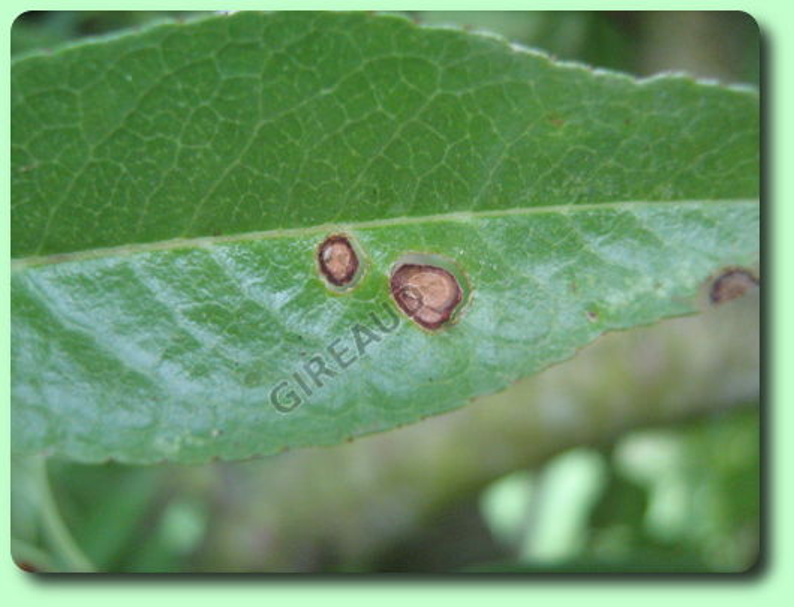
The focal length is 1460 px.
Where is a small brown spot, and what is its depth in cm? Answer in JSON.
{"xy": [426, 293], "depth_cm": 10.3}
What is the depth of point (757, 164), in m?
0.106
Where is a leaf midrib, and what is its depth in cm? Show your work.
Pixel: (334, 228)
Edges: (11, 264), (748, 198)
Span in the image = √((748 − 11)² + (264 − 198)²) = 740 px
Real span ≈ 5.2 cm
Distance from the camera = focal length × real span ÷ span in the image = 1460 × 5.2 ÷ 740 = 10.3 cm
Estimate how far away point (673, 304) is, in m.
0.103
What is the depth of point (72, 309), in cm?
10.1
